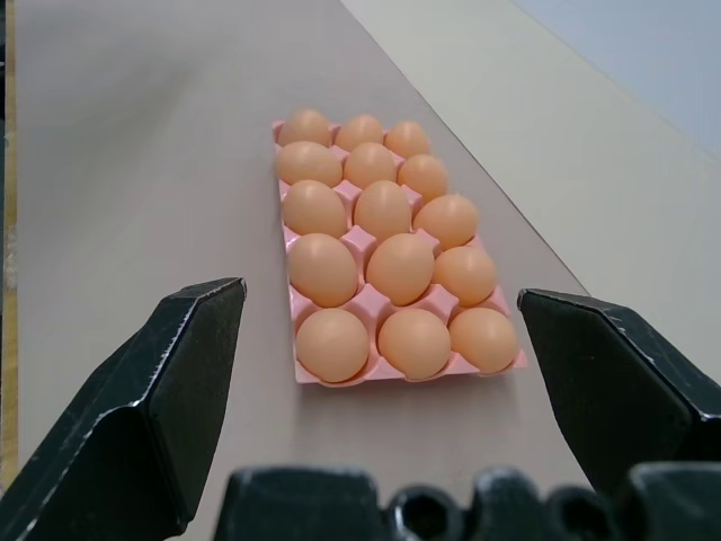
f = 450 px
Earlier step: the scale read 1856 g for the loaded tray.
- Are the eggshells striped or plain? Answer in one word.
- Plain
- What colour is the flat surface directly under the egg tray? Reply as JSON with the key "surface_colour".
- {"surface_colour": "grey"}
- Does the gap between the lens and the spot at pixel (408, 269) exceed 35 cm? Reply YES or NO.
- NO.
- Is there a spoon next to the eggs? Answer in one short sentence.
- No, there is no spoon next to the eggs.
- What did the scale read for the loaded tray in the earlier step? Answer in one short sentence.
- The scale read 1856 g.
